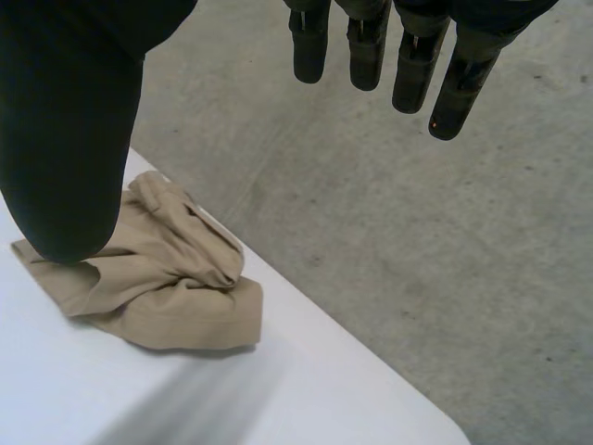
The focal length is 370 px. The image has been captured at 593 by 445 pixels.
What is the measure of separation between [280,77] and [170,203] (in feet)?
1.237

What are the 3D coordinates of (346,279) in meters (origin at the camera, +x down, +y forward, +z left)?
(0.121, 0.738, -0.106)

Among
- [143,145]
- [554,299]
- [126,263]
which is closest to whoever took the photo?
[126,263]

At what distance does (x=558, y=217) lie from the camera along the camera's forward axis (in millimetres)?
606

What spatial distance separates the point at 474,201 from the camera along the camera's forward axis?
0.644m

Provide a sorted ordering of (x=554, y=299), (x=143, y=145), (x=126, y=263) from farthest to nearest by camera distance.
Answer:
(x=143, y=145)
(x=554, y=299)
(x=126, y=263)

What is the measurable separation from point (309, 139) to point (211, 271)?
36.5 centimetres

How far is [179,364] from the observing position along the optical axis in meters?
0.423

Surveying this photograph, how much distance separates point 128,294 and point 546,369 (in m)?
0.703

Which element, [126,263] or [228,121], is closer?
[126,263]

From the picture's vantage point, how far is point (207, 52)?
76.5 centimetres

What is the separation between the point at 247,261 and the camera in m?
0.736

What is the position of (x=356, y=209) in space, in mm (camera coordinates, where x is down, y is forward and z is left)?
(-20, 712, -122)

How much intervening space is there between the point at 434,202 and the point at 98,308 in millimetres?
557

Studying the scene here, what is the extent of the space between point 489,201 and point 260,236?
444mm

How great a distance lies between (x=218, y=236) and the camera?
1.675 feet

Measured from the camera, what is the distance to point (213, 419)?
38.9 cm

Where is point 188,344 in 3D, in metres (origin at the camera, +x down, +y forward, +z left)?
(0.146, 0.425, 0.122)

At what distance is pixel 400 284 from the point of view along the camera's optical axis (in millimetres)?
705

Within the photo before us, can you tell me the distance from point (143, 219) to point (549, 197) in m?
0.646

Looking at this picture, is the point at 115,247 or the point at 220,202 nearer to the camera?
the point at 115,247

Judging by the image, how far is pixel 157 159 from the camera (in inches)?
33.00
